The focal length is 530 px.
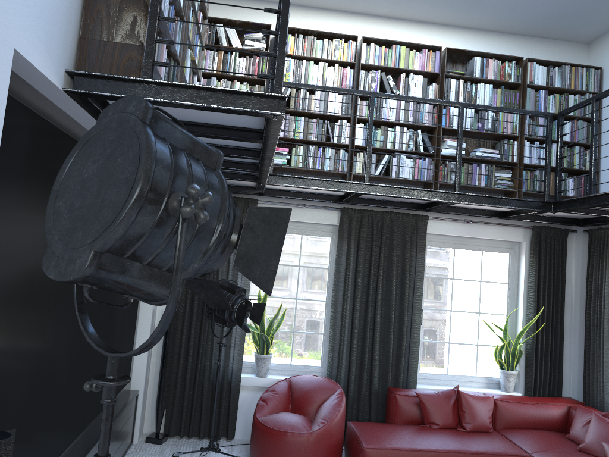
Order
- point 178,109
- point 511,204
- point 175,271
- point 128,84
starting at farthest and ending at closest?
point 511,204 > point 178,109 > point 128,84 > point 175,271

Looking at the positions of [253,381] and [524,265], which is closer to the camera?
[253,381]

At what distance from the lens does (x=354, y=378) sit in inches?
208

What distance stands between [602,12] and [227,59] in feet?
12.5

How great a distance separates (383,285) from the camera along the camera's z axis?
17.8 feet

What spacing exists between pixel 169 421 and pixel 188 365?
1.88 feet

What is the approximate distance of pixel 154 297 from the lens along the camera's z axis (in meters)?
1.06

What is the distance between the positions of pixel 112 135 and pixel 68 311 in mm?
2241

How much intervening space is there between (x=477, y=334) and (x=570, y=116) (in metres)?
2.54

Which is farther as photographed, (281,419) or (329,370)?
(329,370)

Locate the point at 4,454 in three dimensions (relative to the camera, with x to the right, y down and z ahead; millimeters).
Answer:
(-851, 702, 1495)

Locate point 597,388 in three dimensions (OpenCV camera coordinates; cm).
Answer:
(289, 179, 520)

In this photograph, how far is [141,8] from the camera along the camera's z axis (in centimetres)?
239

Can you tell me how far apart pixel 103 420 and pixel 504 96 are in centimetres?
543

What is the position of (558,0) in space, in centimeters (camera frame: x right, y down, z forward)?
(248, -202, 514)

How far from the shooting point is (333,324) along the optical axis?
5.36 meters

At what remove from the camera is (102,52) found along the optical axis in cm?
235

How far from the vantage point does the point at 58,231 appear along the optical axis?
3.34 feet

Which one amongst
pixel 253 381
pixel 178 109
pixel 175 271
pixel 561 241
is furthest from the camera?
pixel 561 241

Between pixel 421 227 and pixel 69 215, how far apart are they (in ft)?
15.8

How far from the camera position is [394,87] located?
17.9 ft

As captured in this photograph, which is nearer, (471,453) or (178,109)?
(178,109)

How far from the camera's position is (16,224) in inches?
85.9
